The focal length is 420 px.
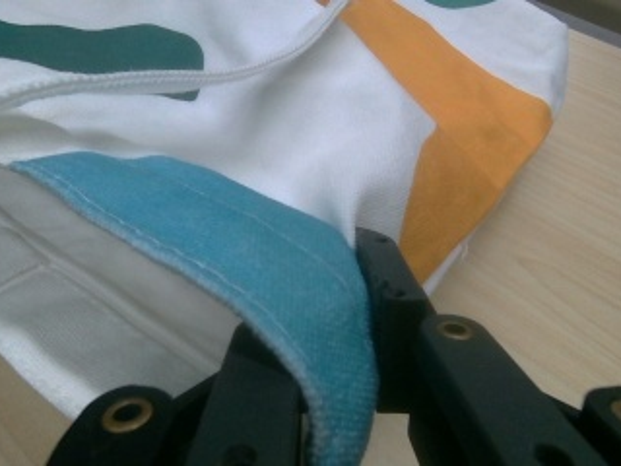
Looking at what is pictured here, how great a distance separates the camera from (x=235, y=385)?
6.0cm

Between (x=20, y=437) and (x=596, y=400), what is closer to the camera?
(x=596, y=400)

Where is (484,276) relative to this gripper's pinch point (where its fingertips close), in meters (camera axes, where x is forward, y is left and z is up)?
(0.101, -0.082, -0.015)

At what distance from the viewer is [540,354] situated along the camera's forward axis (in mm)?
192

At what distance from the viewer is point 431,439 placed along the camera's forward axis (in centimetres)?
6.7

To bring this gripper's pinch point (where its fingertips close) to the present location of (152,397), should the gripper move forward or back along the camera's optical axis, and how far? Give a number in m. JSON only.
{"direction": "back", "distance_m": 0.053}

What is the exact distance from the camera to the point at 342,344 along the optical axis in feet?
0.243

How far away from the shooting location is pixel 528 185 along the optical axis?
26.3 centimetres

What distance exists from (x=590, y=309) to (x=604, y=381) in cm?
3.7

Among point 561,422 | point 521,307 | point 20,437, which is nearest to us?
point 561,422

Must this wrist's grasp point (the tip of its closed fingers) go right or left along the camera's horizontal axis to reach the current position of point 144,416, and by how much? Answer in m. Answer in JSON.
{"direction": "left", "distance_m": 0.028}

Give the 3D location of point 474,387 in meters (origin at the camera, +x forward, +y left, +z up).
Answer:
(0.058, -0.022, -0.021)

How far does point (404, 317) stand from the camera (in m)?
0.076

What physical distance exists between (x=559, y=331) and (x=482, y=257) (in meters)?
0.048

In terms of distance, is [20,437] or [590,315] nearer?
[20,437]

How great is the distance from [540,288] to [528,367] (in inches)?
1.82

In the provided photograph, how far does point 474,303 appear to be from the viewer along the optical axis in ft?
0.664

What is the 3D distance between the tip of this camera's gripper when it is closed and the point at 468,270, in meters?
0.126

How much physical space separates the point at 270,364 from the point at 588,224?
0.825 ft

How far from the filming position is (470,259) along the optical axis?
218 millimetres

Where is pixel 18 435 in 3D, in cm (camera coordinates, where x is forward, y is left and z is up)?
(13.9, 9.9, -6.9)

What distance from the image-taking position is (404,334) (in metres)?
0.076

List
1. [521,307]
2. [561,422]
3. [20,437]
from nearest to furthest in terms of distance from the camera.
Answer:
1. [561,422]
2. [20,437]
3. [521,307]

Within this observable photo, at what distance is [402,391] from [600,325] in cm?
18.1

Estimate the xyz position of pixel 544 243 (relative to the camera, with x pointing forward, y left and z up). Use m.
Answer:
(0.235, -0.128, -0.006)

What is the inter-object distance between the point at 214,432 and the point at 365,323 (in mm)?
38
